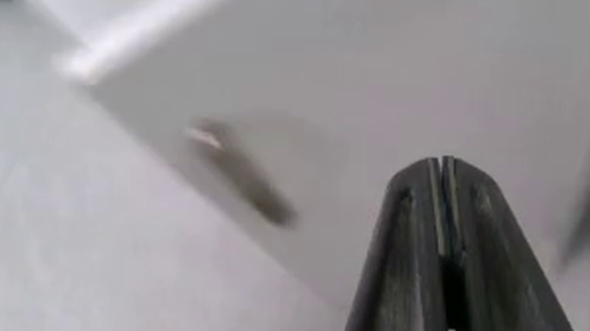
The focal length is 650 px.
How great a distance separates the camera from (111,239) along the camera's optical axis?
123.0 cm

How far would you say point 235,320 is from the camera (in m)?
1.111

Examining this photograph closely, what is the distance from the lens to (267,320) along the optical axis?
1094mm

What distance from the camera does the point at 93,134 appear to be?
4.358ft

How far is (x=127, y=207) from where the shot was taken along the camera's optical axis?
4.078 ft

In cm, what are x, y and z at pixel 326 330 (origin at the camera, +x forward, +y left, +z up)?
(106.1, -5.1, -27.3)

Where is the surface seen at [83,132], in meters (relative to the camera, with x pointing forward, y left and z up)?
(1.337, 0.404, 0.060)

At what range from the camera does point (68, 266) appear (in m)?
1.240

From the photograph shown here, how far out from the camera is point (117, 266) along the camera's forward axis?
1209 mm

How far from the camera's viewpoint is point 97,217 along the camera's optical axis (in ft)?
4.114

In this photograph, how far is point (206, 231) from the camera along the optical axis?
117.7cm
